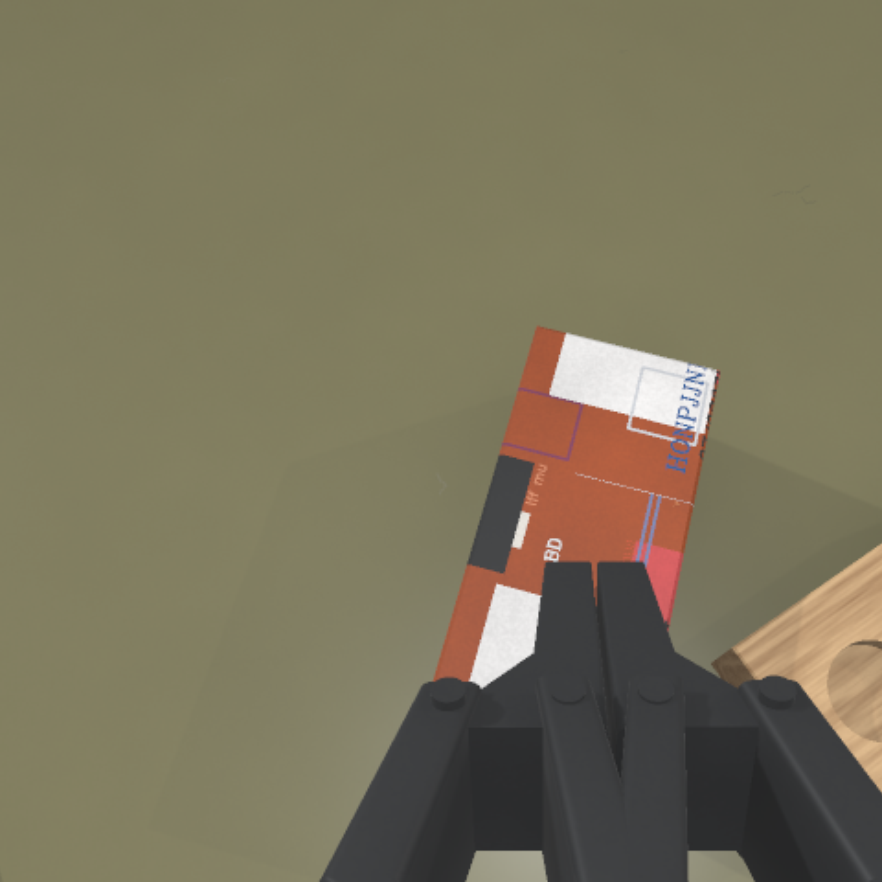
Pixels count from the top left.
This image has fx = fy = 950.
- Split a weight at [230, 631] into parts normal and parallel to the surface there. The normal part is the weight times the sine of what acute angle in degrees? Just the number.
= 90
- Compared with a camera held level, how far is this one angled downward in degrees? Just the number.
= 67
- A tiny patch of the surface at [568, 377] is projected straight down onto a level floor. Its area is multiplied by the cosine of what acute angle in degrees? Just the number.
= 0
